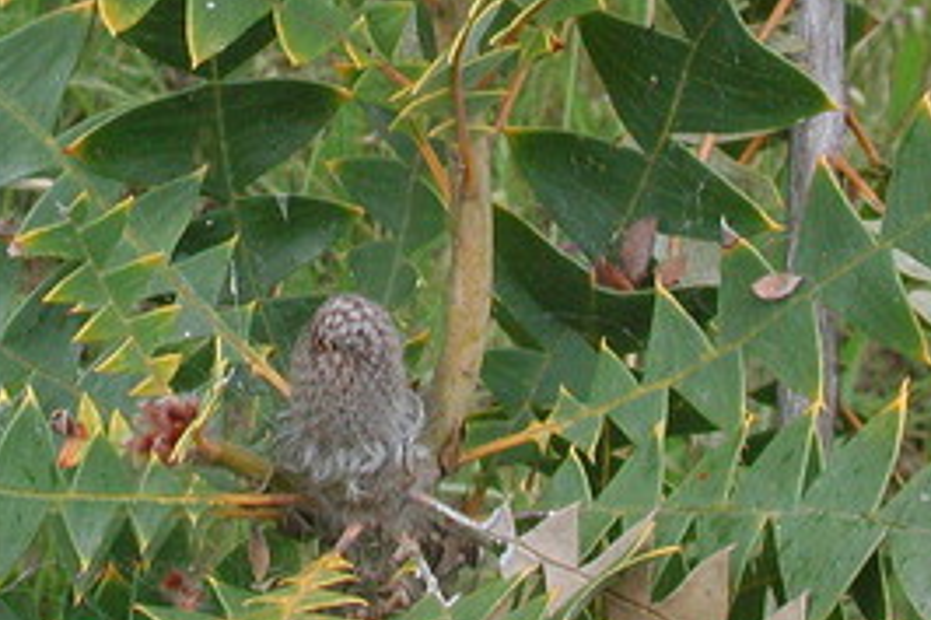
I want to know how far the grey seed cone seen at 355,418 is from the camera. Answer in centimetres.
Close to 74.8 cm.
How much distance lies between the spot at 575,239 and the spot at 530,299, point to point (centimetres)?
1.7 cm
So how far away from us is the spot at 43,359 in this picture (centimetres)?
Close to 79.5 cm.
Camera distance of the spot at 530,299 (centimetres)?
Looks like 82.6 cm.
